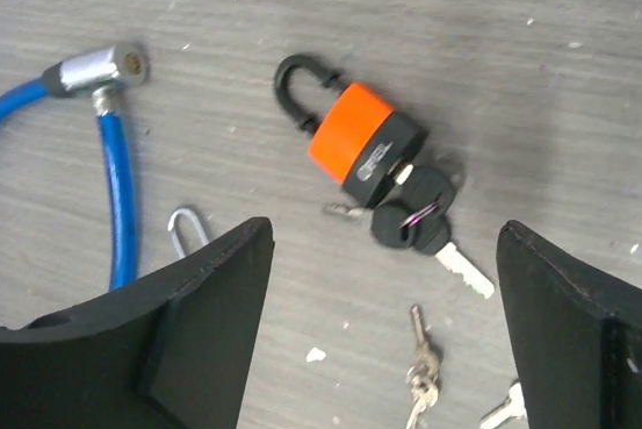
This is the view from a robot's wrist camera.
**Can you tell whether the lock is broader than 5.5 cm? Return a boolean.**
False

**Depth of the shackle seen at (305, 120) from the viewer? (Unit: cm) Roughly is fine. Digits only.**
25

**What distance is there between the black key seen at (395, 236) and the shackle seen at (305, 120)? (Unit: cm) Roughly is fine. Digits only.**
7

**i need the depth for the black key seen at (395, 236)
(Unit: cm) Roughly is fine. Digits only.**
24

